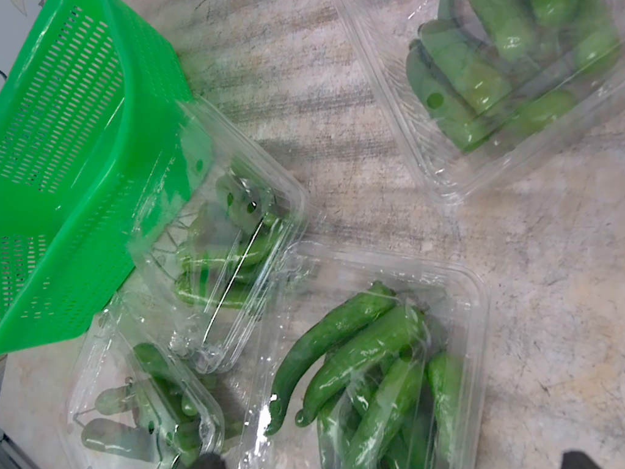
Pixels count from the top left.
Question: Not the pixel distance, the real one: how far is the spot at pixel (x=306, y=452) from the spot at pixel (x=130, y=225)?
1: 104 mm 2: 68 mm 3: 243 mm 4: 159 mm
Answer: 3

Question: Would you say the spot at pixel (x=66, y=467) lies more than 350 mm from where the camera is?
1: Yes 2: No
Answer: 1

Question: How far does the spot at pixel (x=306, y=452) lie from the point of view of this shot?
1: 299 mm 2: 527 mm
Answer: 1

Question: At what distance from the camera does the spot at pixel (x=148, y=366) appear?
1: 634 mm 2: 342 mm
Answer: 2

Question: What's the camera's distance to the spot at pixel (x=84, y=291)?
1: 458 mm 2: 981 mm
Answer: 1

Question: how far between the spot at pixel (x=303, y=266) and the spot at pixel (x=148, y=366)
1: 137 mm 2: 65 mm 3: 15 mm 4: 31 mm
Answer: 1

